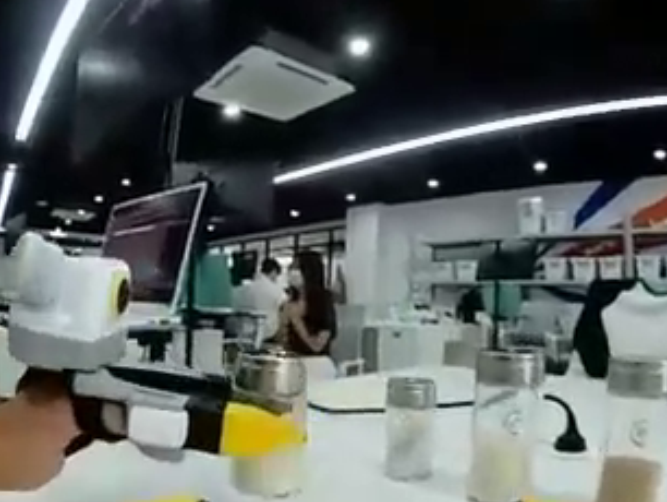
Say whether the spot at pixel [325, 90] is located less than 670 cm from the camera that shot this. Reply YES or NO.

YES

